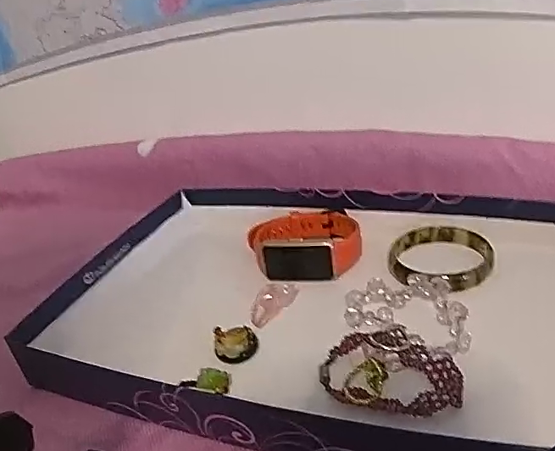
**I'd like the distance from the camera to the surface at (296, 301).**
Approximately 28.2 cm

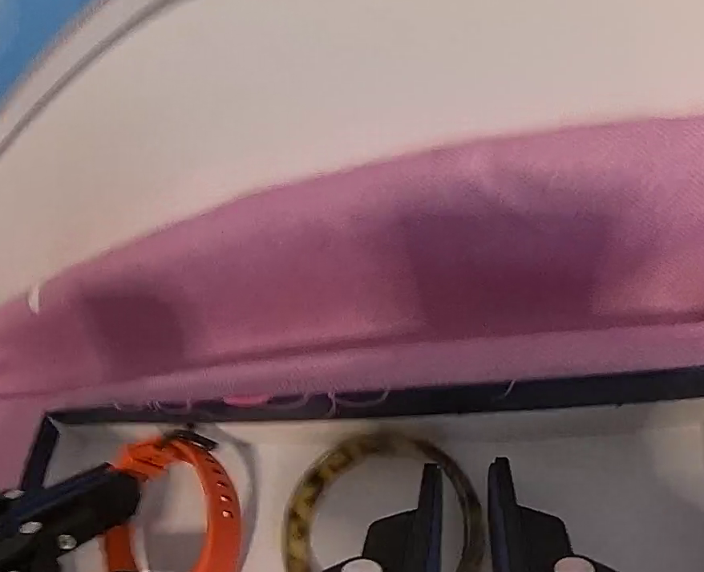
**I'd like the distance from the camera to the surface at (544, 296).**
Approximately 17.2 cm

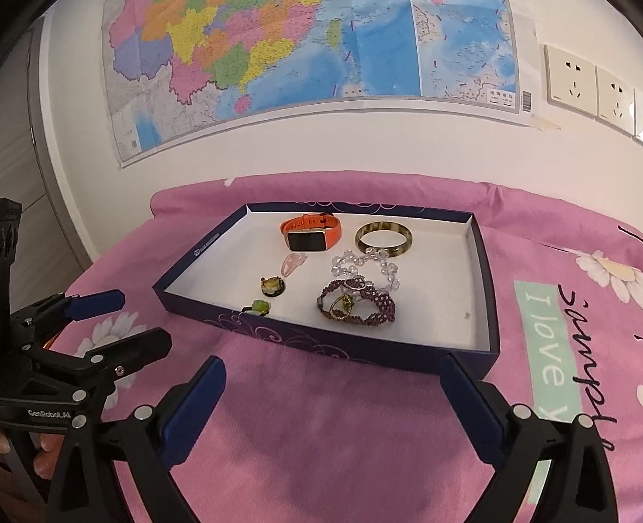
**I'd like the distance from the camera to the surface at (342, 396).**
Approximately 15.0 cm

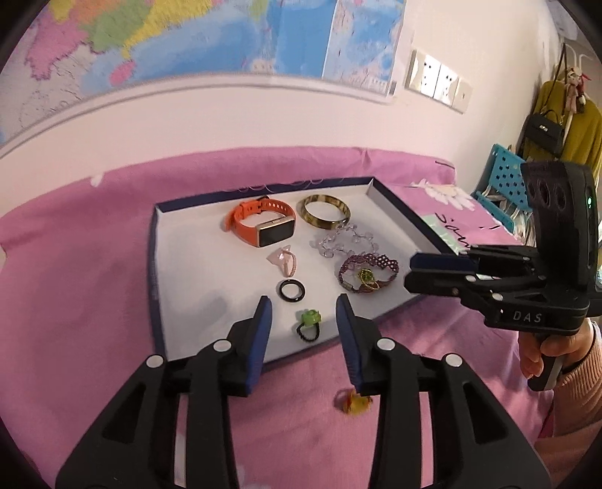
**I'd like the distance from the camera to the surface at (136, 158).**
Approximately 24.1 cm

